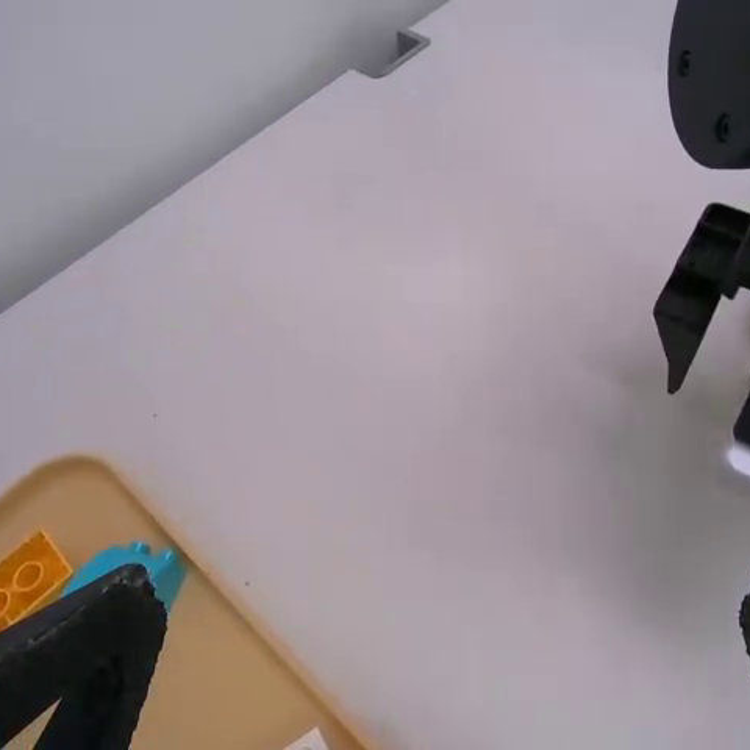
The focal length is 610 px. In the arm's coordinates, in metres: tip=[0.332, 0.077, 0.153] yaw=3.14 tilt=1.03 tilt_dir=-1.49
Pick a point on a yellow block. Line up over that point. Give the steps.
Yellow block: pixel (35, 571)
Spot straight below the gripper: (512, 707)
Error right in the image ≈ -0.213 m
Error up in the image ≈ 0.056 m
Image right, in the arm's axes = (cos(yaw), sin(yaw)) = (cos(3.14), sin(3.14)) = (-1.000, 0.002)
Image up, in the arm's axes = (-sin(yaw), cos(yaw)) = (-0.002, -1.000)
Move = error right × image right + error up × image up = -0.213 × (-1.000, 0.002) + 0.056 × (-0.002, -1.000) = (0.213, -0.056) m
Goal = tip + move = (0.332, 0.077) + (0.213, -0.056) = (0.545, 0.021) m
Length of the move = √(0.213² + (-0.056)²) = 0.220 m
Lined up to begin with (within 0.02 m)? 0.220 ≥ 0.02, so no
